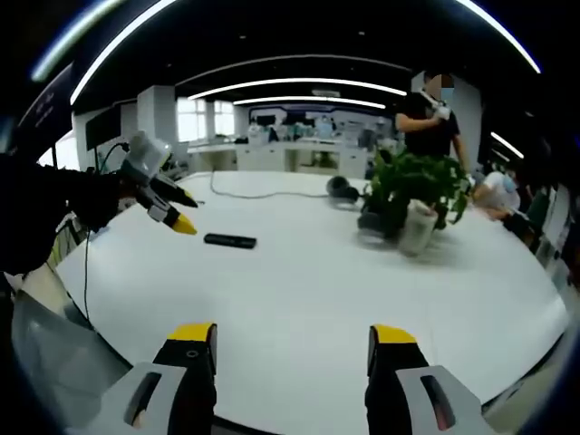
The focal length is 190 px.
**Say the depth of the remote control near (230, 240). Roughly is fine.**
roughly 49 cm

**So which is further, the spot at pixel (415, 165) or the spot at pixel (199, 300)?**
the spot at pixel (415, 165)

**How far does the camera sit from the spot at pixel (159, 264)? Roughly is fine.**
roughly 40 cm

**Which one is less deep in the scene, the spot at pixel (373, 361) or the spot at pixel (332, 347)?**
the spot at pixel (373, 361)

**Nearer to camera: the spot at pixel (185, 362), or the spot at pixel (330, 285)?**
the spot at pixel (185, 362)

